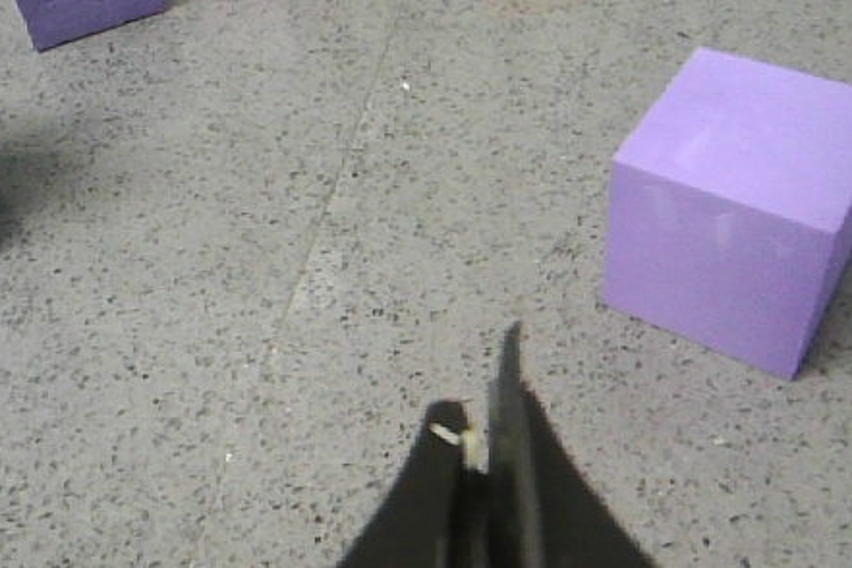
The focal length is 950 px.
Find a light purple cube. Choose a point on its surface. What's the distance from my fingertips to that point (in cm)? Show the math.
Where the fingertips would meet: at (491, 470), depth ≈ 11.7 cm
Light purple cube: at (744, 203), depth ≈ 23.8 cm
Ahead = object depth - fingertip depth = 23.8 - 11.7 = 12.1 cm
Right of the fingertips ≈ 6.6 cm
Down from the fingertips ≈ -3.3 cm
Total distance = √(ahead² + right² + down²) = √(12.1² + 6.6² + (-3.3)²) = 14.2 cm
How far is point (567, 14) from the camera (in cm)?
41.3
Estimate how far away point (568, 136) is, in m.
0.353
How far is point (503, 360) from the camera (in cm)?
11.5
